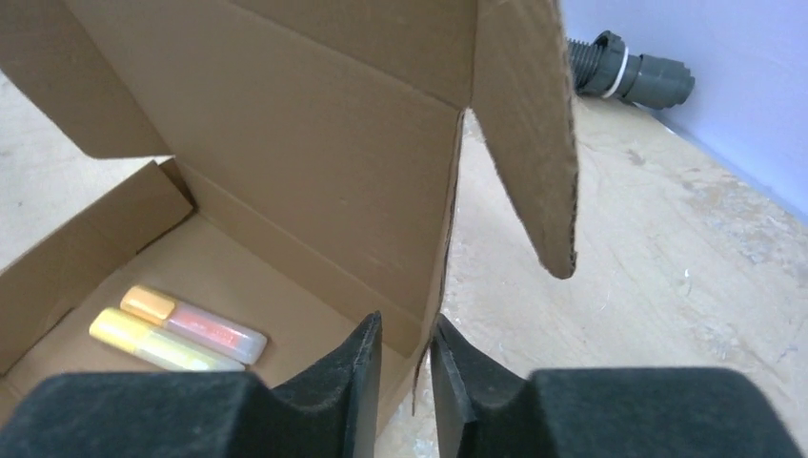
In this wrist-camera shot, is the cardboard at pixel (x=301, y=97) to the right or the left of the yellow highlighter at pixel (x=119, y=329)?
Answer:
Right
Judging by the picture, is the gripper right of the orange highlighter at pixel (x=223, y=336) or left of it?
Answer:
Right
Within the camera frame, is the yellow highlighter at pixel (x=119, y=329) situated up or down from the cardboard at pixel (x=301, y=97)?
Answer:
Down
Does a forward translation of 7 inches carry the gripper's fingertips past the point level with the cardboard at pixel (x=301, y=97)?
Answer:
Yes
